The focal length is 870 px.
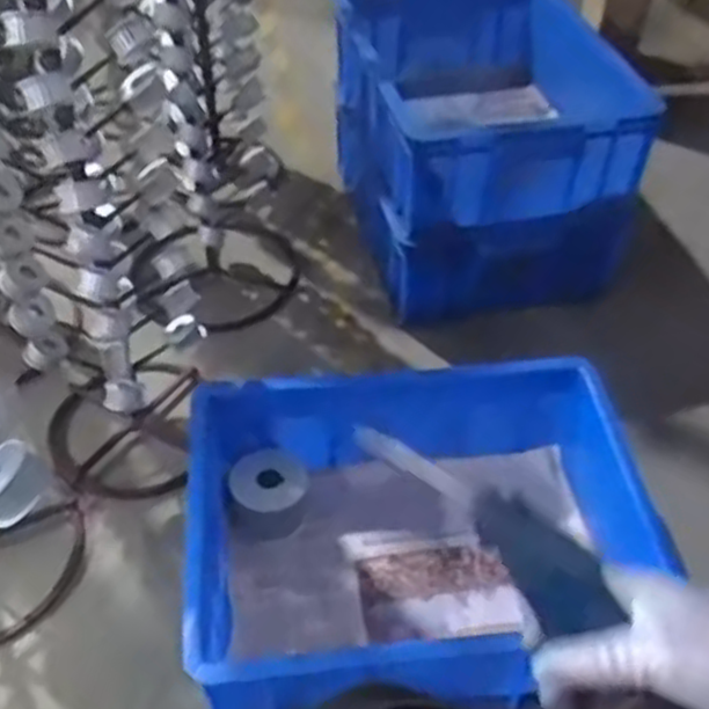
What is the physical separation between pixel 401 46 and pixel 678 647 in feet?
3.247

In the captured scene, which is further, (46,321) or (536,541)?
(46,321)

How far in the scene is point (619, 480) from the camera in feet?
2.625

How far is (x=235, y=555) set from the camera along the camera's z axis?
2.762ft

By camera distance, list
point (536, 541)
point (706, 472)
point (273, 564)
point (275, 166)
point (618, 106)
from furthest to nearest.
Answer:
point (275, 166) > point (618, 106) > point (706, 472) > point (273, 564) > point (536, 541)

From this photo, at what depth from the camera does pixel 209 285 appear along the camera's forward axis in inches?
45.02

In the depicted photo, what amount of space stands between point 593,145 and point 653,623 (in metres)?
0.637

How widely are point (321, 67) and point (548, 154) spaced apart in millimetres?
905

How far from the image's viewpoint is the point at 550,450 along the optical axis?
898 mm

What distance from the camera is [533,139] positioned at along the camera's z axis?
0.881m

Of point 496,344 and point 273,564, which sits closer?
point 273,564

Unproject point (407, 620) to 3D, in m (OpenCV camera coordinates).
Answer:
(0.049, 0.247, 0.814)

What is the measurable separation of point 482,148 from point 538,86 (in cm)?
30.7

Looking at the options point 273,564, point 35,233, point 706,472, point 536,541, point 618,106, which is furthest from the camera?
point 618,106

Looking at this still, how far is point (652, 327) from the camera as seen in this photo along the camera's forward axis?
1.065 meters

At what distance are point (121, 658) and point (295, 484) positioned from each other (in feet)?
0.729

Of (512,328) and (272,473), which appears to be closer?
(272,473)

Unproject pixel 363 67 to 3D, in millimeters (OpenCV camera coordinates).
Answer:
(10, -347, 1048)

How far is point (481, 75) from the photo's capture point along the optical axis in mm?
1168

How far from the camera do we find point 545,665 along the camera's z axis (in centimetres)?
39.8

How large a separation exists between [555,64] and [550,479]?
525 mm

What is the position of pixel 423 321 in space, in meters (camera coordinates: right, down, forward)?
(0.084, -0.040, 1.064)

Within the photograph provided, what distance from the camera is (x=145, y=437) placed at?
0.961 metres
